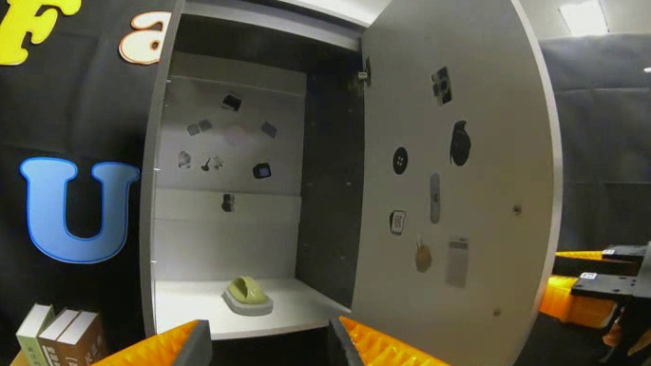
<question>Is the camera closer to point (220, 95) than to point (301, 337)? Return a boolean.</question>
<answer>false</answer>
<question>depth from camera for point (42, 130)
I need it in inches.</question>
<answer>21.1 inches from the camera.</answer>
<question>How far does point (111, 204) lie from the point of view of this shot in inches?</question>
<answer>Maybe 27.0 inches.</answer>
<question>From the camera, how far is point (22, 97) in inches?</question>
<answer>Estimated at 18.9 inches.</answer>
<question>Give me the depth of point (194, 124). I need it in inches.</question>
<answer>About 24.9 inches.</answer>
<question>How far off is point (25, 224) from whoever took this picture in inches?</question>
<answer>Roughly 19.6 inches from the viewpoint.</answer>
